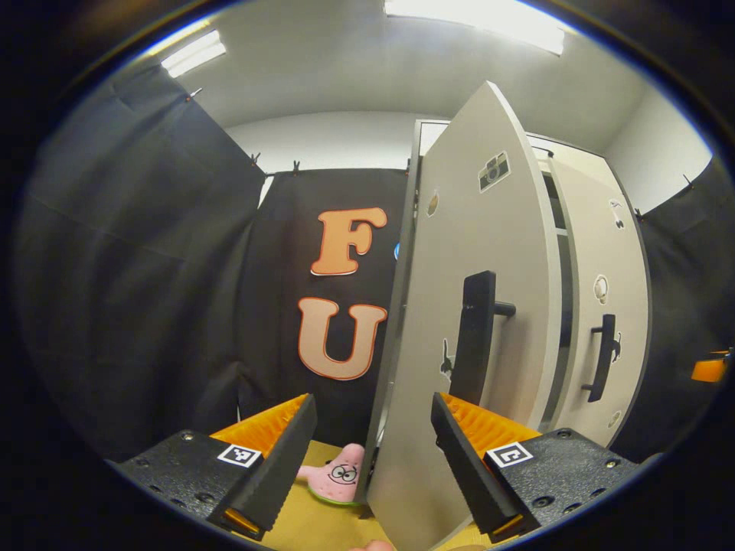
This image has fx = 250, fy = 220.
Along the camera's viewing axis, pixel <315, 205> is 0.995 m out.
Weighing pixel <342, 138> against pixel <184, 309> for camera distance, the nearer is pixel <184, 309>.
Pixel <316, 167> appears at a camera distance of 1.106 m.
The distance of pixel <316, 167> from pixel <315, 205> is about 0.302 m.
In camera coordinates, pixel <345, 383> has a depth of 0.799 m.
